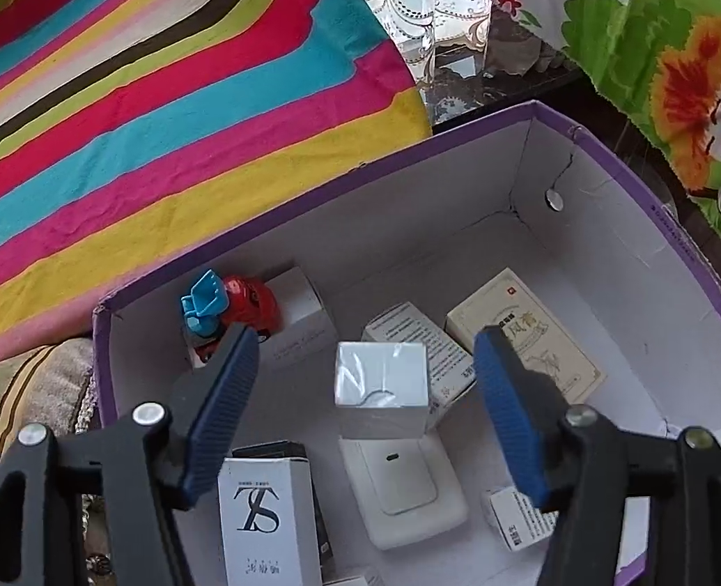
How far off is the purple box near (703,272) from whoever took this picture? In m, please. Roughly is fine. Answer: 0.17 m
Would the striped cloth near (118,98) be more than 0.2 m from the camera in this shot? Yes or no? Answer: Yes
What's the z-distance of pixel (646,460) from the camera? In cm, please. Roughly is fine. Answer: 7 cm
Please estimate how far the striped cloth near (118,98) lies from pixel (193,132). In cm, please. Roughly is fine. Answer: 12 cm
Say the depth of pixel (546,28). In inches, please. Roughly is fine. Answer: 12 in
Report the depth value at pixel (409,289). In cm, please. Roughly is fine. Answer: 31 cm
